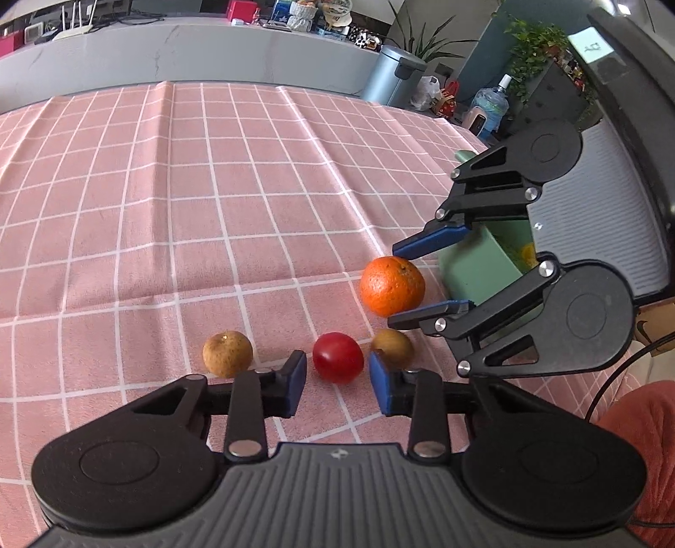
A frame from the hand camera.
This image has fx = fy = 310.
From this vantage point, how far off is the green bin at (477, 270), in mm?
192 millimetres
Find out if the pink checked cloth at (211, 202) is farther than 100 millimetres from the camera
yes
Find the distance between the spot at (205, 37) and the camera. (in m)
1.003 metres
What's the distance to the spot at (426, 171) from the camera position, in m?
0.375 metres
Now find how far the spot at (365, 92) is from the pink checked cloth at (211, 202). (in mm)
1525 millimetres
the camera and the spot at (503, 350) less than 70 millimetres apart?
no
